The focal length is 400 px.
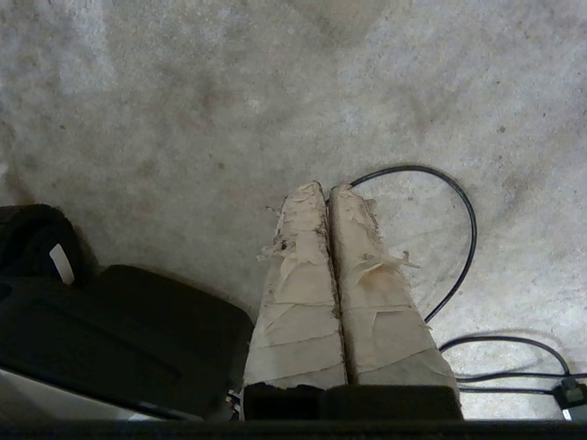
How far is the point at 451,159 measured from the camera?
16.50 inches

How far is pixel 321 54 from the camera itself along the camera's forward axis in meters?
0.373

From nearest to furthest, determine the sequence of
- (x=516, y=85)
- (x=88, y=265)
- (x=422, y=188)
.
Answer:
(x=516, y=85) < (x=422, y=188) < (x=88, y=265)

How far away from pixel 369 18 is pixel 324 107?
0.089m

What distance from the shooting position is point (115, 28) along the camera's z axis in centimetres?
36.9

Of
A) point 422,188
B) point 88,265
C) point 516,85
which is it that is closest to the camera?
point 516,85

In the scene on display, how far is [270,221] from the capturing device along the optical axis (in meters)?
0.465

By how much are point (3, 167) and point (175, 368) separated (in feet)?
1.051

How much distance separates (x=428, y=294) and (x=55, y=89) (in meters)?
0.488

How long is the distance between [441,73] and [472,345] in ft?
1.251

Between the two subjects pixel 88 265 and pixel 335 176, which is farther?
pixel 88 265

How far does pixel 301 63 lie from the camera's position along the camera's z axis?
37.8cm

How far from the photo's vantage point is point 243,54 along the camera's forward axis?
0.376 metres

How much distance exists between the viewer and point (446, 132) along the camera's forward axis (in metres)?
0.406

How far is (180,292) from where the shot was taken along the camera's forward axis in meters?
0.464

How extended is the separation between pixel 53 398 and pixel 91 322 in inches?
2.33

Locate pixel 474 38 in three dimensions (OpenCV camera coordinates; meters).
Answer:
(0.166, -0.167, 0.362)

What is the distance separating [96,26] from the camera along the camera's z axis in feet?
1.210

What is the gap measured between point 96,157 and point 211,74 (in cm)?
16.3

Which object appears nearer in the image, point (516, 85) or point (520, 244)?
point (516, 85)

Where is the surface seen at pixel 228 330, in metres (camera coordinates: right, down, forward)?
(-0.073, 0.126, 0.446)

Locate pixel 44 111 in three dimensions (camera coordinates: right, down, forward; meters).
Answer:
(-0.261, -0.114, 0.410)

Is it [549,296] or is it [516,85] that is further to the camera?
[549,296]
